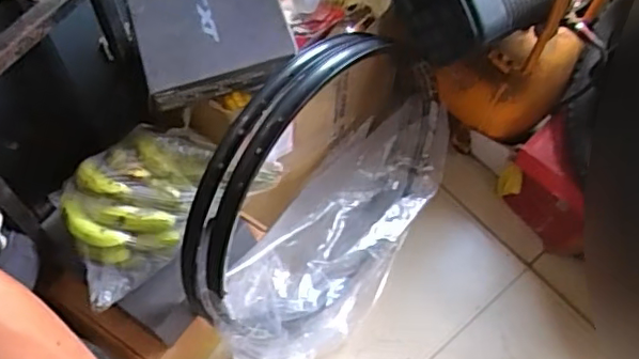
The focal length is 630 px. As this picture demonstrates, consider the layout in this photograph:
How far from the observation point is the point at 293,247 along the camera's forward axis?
1243 mm

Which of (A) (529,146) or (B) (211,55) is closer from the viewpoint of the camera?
(B) (211,55)

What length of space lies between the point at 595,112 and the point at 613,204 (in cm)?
21.7

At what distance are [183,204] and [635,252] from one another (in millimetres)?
971

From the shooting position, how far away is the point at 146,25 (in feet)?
3.202

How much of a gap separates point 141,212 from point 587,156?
899 millimetres

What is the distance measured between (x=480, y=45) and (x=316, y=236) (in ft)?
1.611

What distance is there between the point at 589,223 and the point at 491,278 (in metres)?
0.238

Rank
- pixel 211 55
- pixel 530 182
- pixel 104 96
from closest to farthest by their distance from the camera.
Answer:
pixel 211 55, pixel 104 96, pixel 530 182

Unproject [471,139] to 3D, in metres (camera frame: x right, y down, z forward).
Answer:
(0.343, -0.090, 1.420)

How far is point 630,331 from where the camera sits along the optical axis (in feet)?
4.323

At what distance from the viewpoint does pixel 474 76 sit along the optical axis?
1.280 meters

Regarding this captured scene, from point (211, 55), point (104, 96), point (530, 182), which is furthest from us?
point (530, 182)

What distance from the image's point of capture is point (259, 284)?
1195 mm

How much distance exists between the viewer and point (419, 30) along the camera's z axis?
1086 millimetres

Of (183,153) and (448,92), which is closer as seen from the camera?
(183,153)

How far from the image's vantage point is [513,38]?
1.239 m

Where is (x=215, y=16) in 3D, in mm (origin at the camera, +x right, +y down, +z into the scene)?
(-162, -253, 978)

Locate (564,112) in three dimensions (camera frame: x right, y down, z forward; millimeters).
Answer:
(503, -137, 1291)

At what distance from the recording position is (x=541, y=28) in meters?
1.202

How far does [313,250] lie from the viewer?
49.42 inches

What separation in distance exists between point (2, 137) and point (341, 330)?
0.786 m

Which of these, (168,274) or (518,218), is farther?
(518,218)
